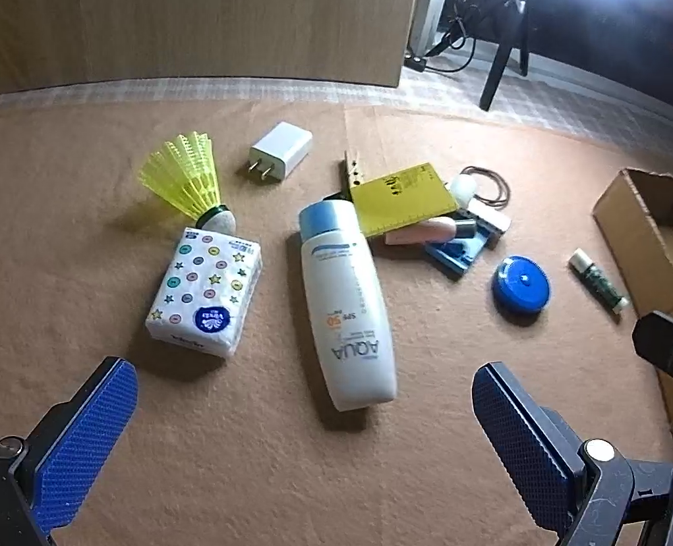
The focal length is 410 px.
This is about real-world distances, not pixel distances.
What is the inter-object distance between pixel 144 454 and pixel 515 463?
20.1 cm

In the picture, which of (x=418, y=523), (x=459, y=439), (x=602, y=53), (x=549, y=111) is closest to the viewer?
(x=418, y=523)

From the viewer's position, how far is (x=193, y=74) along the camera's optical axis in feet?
1.335

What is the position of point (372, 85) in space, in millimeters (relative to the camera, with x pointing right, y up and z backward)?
(45, 222, -446)

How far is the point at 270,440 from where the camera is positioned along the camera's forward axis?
21.9 cm

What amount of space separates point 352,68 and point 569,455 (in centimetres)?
45.2

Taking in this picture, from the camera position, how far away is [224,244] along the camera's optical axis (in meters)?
0.253

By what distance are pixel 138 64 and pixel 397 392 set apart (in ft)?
1.431

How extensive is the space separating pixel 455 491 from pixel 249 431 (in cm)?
13.0

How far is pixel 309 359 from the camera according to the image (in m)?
0.250

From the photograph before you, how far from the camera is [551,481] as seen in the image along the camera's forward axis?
0.067 meters

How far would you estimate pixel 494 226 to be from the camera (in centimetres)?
31.8

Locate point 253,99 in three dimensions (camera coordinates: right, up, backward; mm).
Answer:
(-87, 185, -398)

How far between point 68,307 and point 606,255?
0.474 meters

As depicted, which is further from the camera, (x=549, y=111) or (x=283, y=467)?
(x=549, y=111)

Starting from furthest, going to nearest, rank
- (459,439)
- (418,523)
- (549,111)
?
(549,111), (459,439), (418,523)

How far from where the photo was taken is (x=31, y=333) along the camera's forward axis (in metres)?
0.221

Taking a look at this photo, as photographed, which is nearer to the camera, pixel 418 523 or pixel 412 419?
pixel 418 523

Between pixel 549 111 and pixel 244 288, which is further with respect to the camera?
pixel 549 111

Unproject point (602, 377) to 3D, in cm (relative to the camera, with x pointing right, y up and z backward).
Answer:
(21.5, -8.7, -27.0)

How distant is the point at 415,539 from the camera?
0.642 ft

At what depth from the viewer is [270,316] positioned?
263 millimetres

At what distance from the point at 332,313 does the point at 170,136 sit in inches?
9.42
